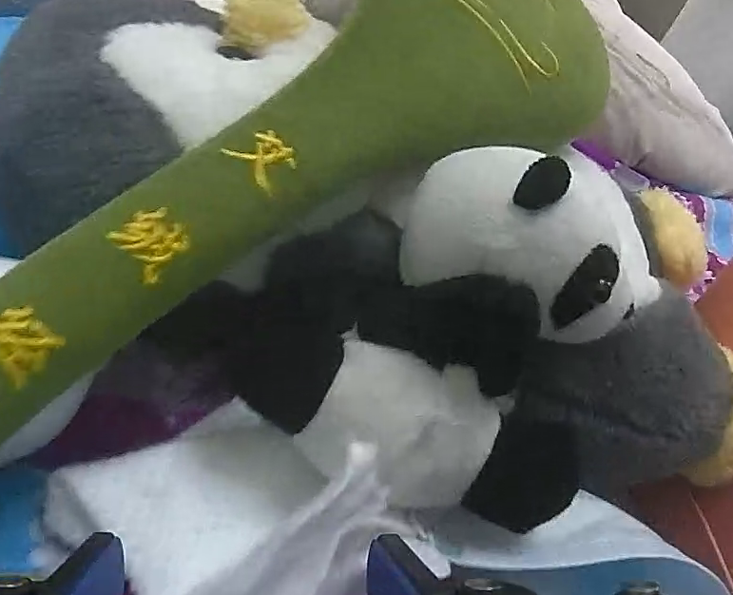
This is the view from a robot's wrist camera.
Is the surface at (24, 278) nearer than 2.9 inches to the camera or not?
No.

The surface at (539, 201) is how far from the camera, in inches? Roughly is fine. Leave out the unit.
7

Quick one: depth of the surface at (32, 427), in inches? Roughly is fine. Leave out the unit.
7

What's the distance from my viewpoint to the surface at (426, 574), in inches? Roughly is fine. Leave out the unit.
4

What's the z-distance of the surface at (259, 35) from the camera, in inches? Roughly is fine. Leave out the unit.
9

